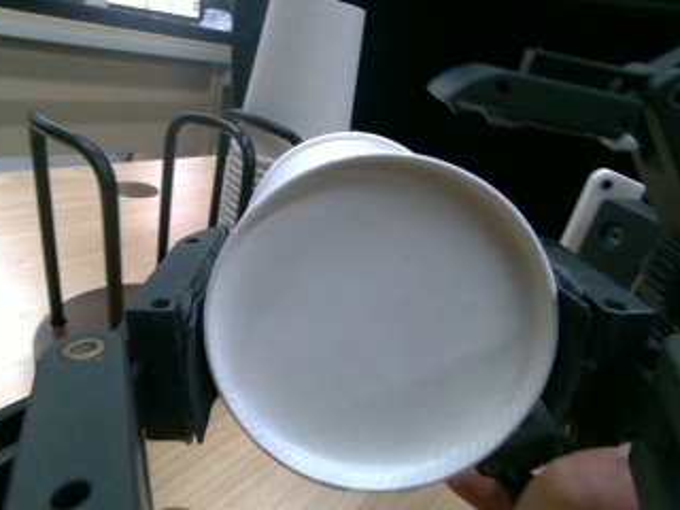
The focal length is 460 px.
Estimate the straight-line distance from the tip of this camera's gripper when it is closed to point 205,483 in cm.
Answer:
13.7

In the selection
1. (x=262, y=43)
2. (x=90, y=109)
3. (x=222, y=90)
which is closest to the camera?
(x=262, y=43)

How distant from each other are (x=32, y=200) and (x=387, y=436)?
17.34 inches

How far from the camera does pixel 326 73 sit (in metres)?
0.254

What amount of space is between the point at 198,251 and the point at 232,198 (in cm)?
19.9

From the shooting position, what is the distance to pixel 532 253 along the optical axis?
80mm

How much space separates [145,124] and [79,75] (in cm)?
29.8

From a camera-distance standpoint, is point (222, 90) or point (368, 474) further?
point (222, 90)

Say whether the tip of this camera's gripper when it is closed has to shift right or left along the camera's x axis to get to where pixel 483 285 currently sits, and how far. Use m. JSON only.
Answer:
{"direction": "right", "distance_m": 0.021}

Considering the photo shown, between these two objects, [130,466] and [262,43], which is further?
[262,43]

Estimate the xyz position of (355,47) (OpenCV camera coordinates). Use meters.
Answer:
(0.009, -0.118, 0.264)

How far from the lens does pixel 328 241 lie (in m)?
0.079

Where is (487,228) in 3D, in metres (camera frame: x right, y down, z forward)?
(0.025, -0.005, 0.080)

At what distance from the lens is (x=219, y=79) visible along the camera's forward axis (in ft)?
6.033

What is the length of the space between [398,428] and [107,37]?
1716 mm

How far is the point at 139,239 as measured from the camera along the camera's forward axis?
15.03 inches

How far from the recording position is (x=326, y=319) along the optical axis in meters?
0.079

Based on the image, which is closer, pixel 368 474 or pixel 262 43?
pixel 368 474

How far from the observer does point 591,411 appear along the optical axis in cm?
7.8

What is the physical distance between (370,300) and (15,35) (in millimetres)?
1600

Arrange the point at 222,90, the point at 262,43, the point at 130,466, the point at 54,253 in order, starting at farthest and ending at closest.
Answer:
the point at 222,90, the point at 262,43, the point at 54,253, the point at 130,466

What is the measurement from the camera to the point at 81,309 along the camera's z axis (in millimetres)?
261

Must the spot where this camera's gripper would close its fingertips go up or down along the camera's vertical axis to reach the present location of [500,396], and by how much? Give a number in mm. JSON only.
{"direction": "down", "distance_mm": 17}

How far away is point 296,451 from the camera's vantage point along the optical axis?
7.7 cm

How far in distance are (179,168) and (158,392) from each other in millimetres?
543

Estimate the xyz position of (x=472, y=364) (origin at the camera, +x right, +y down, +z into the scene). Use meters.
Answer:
(0.023, 0.019, 0.081)

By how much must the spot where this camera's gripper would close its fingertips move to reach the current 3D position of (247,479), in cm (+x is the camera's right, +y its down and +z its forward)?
(-4.5, 9.2, 8.8)
